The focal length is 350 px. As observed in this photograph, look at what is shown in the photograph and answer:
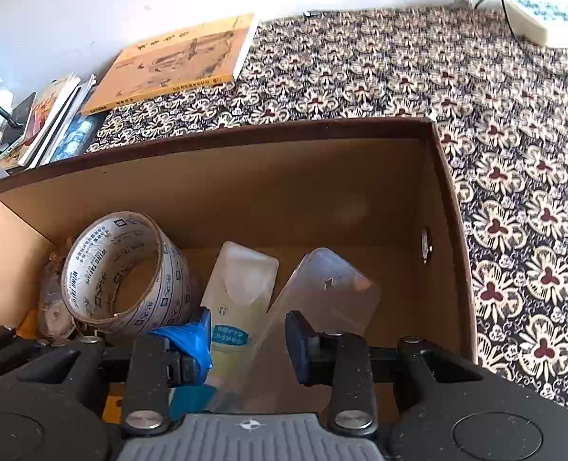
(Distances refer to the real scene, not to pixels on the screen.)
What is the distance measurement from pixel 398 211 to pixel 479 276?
75 mm

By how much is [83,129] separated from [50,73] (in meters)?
0.280

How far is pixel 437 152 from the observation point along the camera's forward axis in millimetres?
139

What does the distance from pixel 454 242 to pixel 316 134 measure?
8.2cm

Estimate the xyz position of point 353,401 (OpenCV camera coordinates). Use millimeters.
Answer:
(14, 33, 63)

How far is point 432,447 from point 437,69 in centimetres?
37.9

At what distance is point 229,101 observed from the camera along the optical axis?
1.226 ft

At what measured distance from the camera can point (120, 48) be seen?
1.767 feet

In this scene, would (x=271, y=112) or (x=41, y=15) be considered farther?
(x=41, y=15)

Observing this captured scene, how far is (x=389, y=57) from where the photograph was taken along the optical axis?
1.178 feet

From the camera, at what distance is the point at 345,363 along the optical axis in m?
0.079

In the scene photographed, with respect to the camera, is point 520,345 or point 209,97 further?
point 209,97

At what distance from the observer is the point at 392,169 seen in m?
0.174

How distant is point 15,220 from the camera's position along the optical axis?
24.4 centimetres

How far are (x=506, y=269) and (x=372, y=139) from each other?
0.451 feet

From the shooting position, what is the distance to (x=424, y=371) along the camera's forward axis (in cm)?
7.3

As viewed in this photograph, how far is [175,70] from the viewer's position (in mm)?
429

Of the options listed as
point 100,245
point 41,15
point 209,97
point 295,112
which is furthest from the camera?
point 41,15

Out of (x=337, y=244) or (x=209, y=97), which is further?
(x=209, y=97)

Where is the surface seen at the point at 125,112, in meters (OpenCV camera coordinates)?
(-0.212, -0.160, 0.427)

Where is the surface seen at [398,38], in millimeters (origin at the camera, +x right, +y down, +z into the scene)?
(147, -235, 378)

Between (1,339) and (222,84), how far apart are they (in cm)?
36.2

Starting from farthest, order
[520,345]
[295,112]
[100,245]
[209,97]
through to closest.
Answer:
[209,97] > [295,112] > [100,245] > [520,345]
